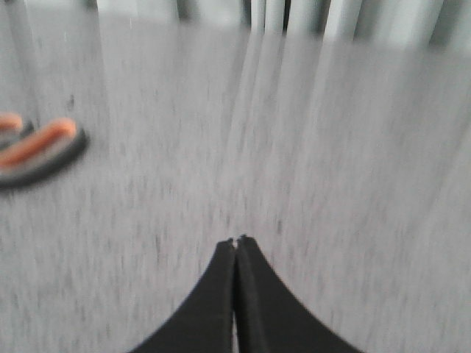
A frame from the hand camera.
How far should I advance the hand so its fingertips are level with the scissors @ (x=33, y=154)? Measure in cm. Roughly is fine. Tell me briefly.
14 cm ahead.
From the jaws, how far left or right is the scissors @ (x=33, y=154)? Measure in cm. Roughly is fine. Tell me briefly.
Roughly 14 cm to the left for the scissors @ (x=33, y=154).
